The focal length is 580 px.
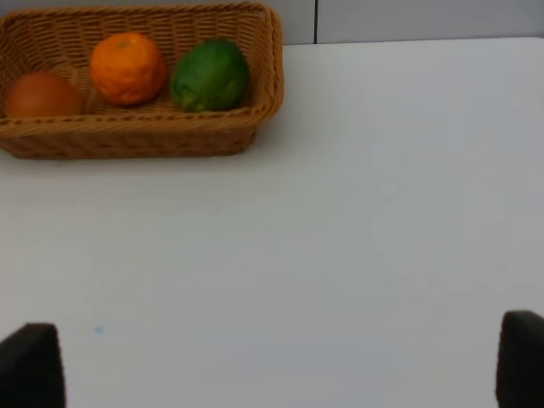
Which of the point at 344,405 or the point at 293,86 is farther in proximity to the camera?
the point at 293,86

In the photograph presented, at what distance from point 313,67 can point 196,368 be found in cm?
35.6

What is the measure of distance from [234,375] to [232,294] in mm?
64

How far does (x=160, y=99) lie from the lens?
0.59m

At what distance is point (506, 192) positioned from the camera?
500 millimetres

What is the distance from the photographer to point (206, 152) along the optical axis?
0.53 meters

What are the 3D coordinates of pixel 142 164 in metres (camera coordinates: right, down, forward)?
(-0.119, -0.036, 0.536)

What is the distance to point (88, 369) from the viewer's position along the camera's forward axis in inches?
15.93

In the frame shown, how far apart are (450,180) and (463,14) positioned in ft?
0.74

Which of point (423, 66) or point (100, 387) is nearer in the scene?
point (100, 387)

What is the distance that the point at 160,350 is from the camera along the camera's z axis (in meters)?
0.41

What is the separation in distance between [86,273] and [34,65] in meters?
0.27

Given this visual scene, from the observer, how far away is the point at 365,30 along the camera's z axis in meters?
0.65

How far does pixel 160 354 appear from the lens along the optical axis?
0.41m

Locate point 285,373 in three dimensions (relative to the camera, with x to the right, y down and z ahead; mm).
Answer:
(9, 115, 398)

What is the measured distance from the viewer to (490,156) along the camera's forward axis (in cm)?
53.0

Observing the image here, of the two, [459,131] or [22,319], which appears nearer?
[22,319]
